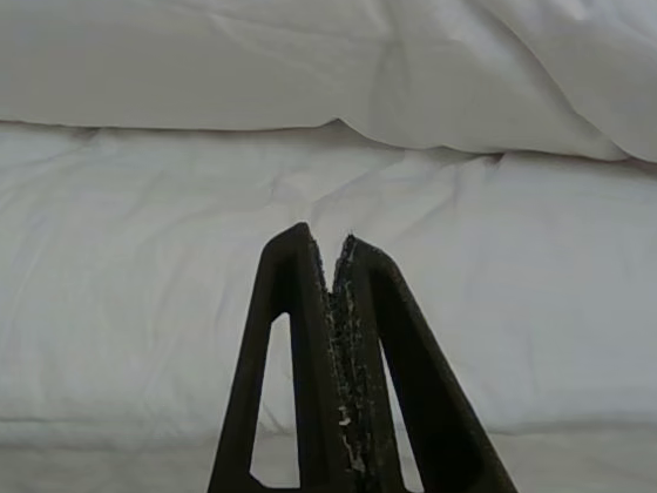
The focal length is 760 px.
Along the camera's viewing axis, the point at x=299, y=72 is 43.3 cm out.
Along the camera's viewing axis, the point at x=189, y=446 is 35.6 cm out.
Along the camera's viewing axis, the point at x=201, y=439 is 35.4 cm out.
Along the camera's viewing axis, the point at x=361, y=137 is 49.7 cm out.
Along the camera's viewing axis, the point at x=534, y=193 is 44.6 cm out.
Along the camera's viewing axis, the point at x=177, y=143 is 49.7 cm out.
